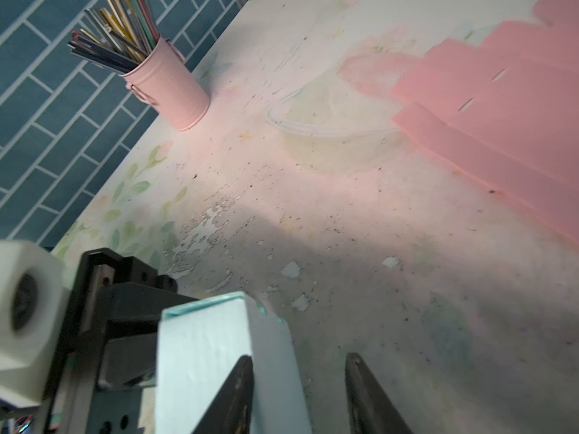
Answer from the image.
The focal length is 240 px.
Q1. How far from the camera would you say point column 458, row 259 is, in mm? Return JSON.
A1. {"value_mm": 203}

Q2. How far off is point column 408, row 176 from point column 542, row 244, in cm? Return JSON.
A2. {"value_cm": 11.7}

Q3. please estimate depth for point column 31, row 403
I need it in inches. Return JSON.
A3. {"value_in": 4.5}

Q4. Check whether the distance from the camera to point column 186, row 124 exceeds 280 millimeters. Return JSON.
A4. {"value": true}

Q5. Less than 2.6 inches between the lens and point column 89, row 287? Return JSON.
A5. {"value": false}

